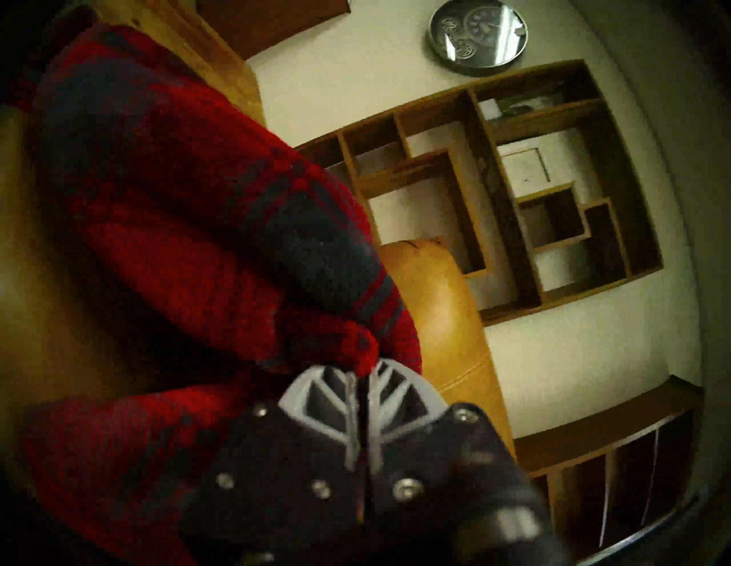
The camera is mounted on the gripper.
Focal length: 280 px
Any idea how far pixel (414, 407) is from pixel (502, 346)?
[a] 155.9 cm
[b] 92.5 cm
a
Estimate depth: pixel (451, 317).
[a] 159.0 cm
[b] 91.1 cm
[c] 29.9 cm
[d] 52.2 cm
d
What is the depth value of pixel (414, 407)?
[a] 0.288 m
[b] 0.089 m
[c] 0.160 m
b
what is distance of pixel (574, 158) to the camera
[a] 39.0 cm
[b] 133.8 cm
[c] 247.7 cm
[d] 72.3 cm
b
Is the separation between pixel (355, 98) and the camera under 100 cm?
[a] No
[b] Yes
a
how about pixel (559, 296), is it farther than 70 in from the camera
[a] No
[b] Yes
a
